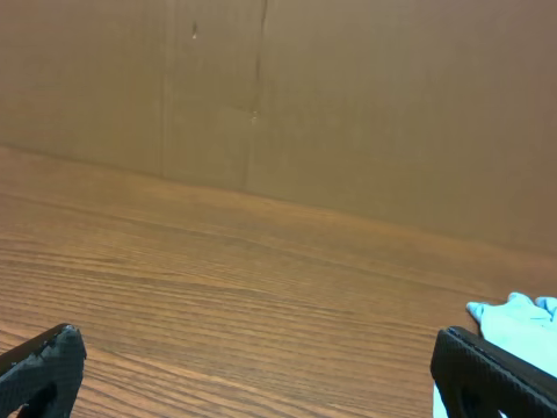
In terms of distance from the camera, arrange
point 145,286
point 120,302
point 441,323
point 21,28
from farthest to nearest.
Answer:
1. point 21,28
2. point 441,323
3. point 145,286
4. point 120,302

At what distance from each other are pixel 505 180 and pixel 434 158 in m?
0.111

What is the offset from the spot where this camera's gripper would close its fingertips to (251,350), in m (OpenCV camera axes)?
(-0.019, 0.091, 0.238)

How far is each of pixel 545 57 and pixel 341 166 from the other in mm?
300

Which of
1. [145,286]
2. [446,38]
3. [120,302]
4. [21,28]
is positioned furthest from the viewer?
[21,28]

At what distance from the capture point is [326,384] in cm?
31.4

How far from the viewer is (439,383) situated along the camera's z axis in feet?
0.315

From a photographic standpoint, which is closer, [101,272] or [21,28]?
[101,272]

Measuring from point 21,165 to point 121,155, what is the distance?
0.532ft

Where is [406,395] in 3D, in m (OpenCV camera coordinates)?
(0.106, 0.155, 0.319)

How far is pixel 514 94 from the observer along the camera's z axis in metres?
0.534

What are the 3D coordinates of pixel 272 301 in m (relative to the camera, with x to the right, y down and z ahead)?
(-0.007, 0.097, 0.399)

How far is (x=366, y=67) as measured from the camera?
541mm

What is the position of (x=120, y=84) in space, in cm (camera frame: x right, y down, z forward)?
(-25.6, -20.1, 59.1)

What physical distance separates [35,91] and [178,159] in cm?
27.0

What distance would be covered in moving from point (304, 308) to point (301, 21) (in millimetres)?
388

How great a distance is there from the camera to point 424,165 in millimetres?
589

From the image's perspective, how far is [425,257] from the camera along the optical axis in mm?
540

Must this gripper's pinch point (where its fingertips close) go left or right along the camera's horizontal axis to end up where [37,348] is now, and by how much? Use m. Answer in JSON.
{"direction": "left", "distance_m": 0.044}

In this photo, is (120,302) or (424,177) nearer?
(120,302)

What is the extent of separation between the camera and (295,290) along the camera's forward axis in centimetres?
42.3

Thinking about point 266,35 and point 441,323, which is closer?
point 441,323

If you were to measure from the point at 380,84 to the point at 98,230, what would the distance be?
43.5 cm

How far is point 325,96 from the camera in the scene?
564 millimetres

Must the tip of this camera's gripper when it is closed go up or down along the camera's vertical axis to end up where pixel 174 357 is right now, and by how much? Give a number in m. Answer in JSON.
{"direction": "down", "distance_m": 0.090}

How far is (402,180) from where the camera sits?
0.603 m

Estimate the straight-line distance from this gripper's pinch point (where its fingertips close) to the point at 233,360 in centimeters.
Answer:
24.7
